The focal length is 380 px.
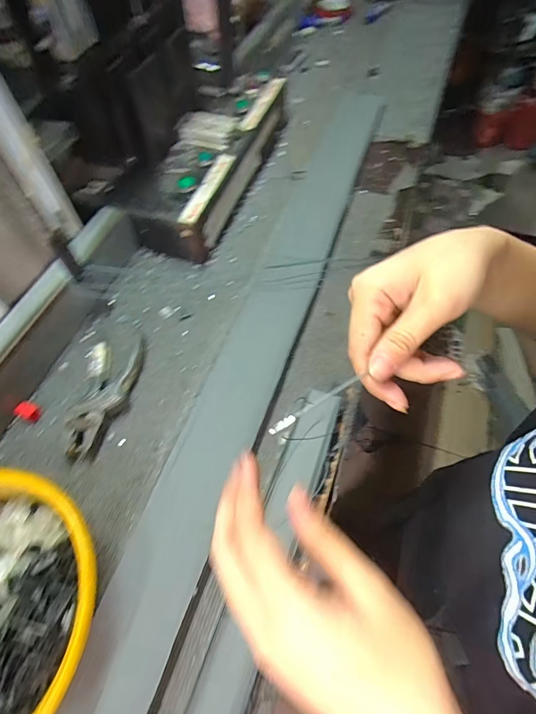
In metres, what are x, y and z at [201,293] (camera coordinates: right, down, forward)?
(-0.104, -0.098, 0.584)

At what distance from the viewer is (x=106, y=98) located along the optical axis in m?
0.571

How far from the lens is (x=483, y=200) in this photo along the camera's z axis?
235.1cm

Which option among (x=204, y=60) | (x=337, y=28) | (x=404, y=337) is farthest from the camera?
(x=337, y=28)

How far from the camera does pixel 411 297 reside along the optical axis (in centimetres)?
22.3

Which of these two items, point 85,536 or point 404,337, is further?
point 85,536

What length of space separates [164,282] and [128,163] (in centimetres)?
24.5

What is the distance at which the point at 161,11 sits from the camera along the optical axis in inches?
23.45

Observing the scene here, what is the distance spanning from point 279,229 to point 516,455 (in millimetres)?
536

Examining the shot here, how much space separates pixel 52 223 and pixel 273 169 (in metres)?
0.451

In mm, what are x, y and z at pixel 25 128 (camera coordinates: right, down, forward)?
(-280, -264, 431)

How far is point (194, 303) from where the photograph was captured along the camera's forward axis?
22.78 inches

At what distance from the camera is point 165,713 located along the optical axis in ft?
1.114

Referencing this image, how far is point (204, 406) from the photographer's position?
0.482 m

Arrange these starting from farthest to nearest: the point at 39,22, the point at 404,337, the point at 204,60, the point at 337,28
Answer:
1. the point at 337,28
2. the point at 204,60
3. the point at 39,22
4. the point at 404,337

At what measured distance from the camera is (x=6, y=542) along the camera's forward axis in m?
0.370

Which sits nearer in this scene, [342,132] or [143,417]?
[143,417]

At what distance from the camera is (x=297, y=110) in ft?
3.095

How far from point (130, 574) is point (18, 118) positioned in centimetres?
51.6

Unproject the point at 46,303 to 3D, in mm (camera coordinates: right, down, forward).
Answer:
(-291, -71, 493)

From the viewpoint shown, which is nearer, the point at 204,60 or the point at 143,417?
the point at 143,417

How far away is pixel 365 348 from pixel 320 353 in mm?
300

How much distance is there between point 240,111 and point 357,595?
802 mm
